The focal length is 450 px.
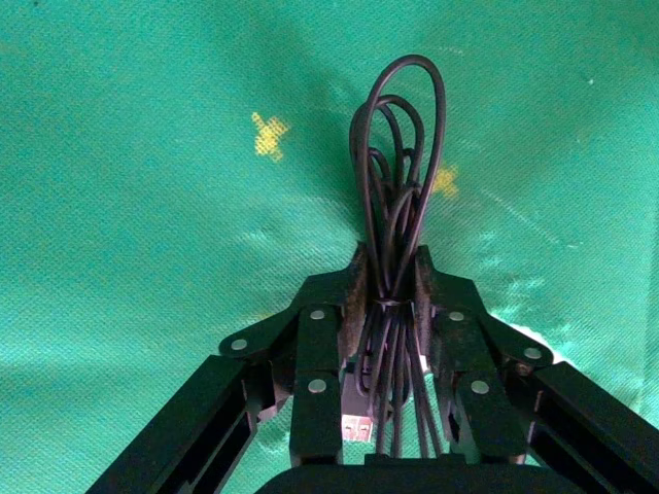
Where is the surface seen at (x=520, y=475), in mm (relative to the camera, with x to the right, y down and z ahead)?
(27, 32, 61)

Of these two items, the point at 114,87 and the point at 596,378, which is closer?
the point at 114,87

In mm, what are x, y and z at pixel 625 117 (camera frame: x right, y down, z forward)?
(116, -51, 167)

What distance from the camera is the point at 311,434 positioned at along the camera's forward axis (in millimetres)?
74

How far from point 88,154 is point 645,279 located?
21.4 cm

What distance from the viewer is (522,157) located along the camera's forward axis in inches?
6.50

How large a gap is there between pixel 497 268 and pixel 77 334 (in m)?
0.152

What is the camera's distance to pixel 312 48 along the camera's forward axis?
0.512 ft

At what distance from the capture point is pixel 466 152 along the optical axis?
6.42 inches

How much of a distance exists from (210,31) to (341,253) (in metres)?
0.087

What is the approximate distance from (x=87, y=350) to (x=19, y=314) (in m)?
0.025

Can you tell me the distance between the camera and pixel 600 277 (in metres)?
0.172

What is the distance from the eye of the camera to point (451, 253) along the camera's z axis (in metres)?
0.166

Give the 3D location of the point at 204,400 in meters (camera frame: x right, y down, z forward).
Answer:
(-0.023, 0.028, 0.084)

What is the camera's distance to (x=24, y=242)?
0.506 ft

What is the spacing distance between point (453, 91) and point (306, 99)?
0.175 feet

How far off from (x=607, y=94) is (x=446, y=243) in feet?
0.281

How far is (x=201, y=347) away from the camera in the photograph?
161 millimetres

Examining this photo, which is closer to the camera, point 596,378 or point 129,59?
point 129,59

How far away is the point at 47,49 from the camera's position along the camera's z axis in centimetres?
15.0
